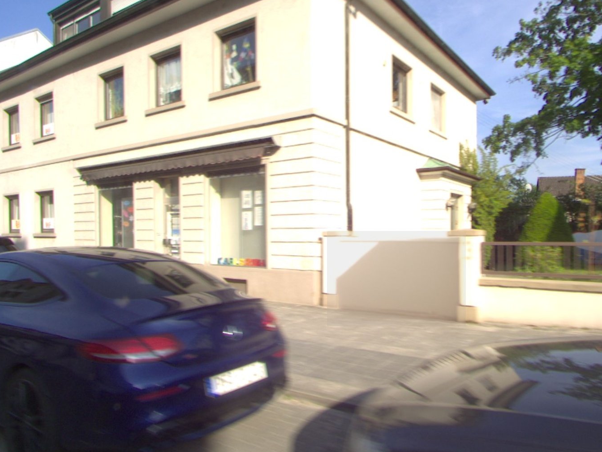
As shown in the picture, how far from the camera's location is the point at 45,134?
16370 mm

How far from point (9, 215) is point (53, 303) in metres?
17.9

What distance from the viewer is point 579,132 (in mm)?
16390

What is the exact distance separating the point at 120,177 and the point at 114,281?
35.5ft

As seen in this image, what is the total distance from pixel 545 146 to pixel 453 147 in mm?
6439

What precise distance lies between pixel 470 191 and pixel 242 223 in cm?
836

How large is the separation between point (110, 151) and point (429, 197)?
9.55m

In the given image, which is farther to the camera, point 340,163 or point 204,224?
point 204,224

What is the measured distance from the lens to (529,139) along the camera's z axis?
17.3 meters

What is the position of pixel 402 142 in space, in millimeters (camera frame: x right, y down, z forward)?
(2767, -2191, 11854)

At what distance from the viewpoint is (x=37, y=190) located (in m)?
16.6

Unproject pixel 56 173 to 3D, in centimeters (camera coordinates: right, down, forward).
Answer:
(-811, -167, 1562)

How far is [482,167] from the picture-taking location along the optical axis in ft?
51.4

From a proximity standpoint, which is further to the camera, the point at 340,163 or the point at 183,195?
the point at 183,195

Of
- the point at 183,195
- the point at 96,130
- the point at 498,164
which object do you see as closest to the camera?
the point at 183,195

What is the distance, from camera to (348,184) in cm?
973

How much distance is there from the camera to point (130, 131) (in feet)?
42.5

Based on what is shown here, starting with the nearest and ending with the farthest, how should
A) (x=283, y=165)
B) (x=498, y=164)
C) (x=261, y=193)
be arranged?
(x=283, y=165), (x=261, y=193), (x=498, y=164)

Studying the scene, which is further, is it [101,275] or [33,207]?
[33,207]

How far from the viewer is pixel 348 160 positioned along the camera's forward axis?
9761 millimetres

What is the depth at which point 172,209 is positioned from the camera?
12.7 meters

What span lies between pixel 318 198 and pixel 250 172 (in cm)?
199

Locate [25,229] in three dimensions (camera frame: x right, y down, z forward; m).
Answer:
(-10.01, 0.14, 17.15)
